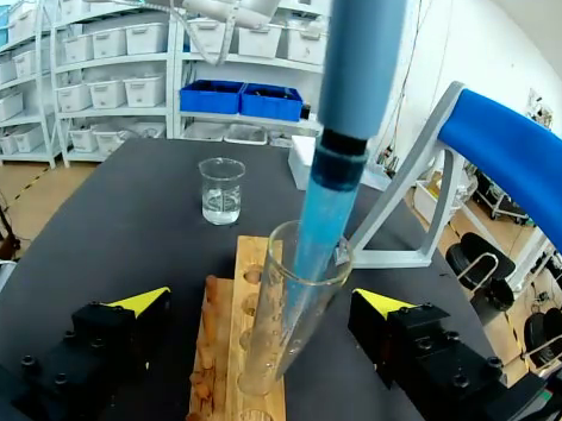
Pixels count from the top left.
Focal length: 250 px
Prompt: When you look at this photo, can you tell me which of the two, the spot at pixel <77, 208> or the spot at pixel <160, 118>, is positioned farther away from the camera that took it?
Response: spot at pixel <160, 118>

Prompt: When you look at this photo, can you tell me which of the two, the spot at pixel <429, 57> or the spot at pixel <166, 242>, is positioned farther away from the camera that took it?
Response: spot at pixel <429, 57>

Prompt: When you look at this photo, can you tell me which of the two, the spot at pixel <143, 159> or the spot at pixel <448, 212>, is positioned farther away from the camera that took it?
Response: spot at pixel <143, 159>

